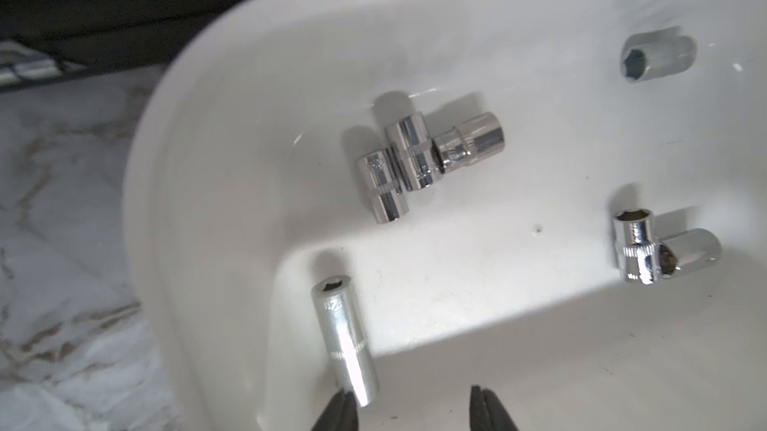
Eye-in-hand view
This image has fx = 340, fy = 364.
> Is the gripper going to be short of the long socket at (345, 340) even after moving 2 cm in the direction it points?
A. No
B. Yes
B
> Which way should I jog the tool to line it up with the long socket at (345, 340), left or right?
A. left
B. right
A
